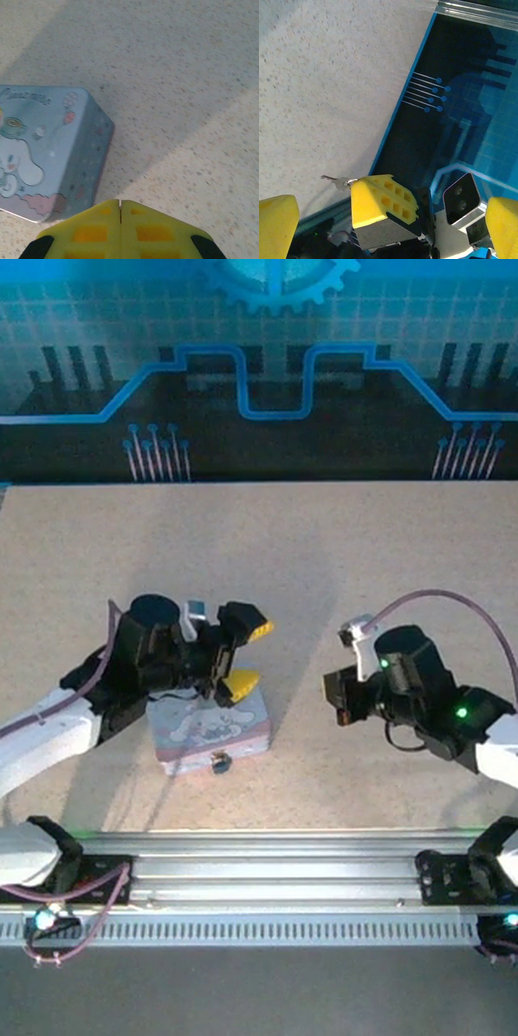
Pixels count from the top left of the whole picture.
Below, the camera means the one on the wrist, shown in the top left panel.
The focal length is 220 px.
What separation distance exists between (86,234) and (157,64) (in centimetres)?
25.6

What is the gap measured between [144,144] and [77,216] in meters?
0.185

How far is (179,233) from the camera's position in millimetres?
65

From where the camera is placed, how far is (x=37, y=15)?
1.418 feet

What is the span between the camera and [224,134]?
23.3 cm

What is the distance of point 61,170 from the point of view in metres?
0.189

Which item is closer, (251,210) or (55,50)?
(251,210)

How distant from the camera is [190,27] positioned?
0.981 ft

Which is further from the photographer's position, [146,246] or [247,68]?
[247,68]

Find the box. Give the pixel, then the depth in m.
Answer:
(31,149), 0.208 m

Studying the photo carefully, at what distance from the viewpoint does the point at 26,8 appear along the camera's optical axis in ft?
1.499

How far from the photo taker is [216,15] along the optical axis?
29.2 cm

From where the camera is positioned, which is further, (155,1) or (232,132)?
(155,1)

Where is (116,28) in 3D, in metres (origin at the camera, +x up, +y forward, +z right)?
(0.157, 0.343, -0.021)

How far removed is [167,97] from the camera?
27.0 cm

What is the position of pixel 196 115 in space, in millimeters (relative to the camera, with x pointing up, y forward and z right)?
(16, 250, 74)

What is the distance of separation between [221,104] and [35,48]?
33.1cm

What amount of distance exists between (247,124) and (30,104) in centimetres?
22.6
